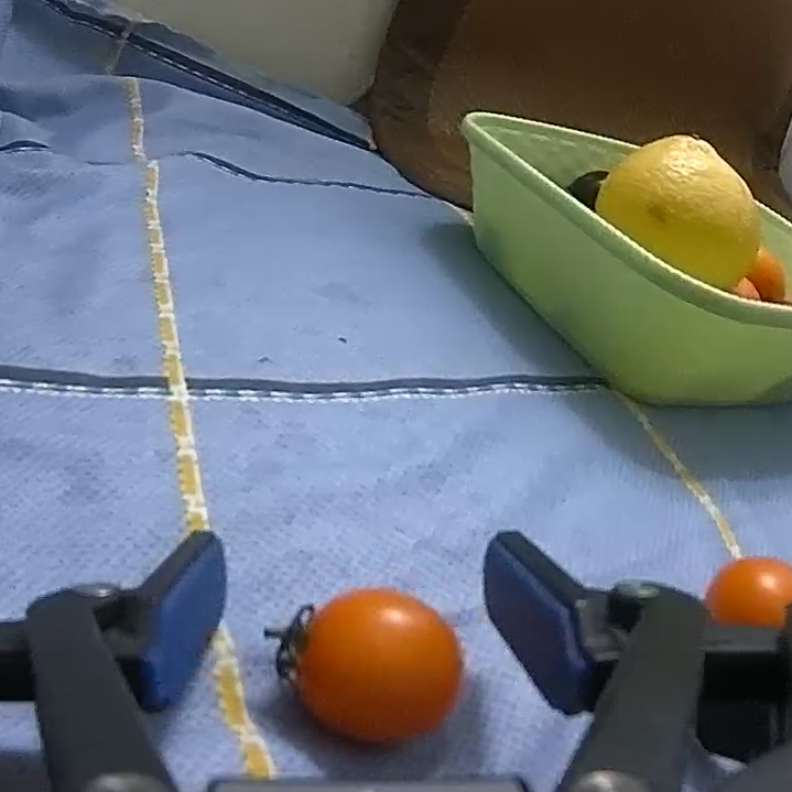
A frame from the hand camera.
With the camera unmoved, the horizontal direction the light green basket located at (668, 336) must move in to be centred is left.
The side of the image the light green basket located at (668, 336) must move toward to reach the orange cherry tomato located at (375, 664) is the left.
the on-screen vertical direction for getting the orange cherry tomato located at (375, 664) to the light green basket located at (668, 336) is up
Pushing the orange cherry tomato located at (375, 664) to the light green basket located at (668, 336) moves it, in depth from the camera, farther
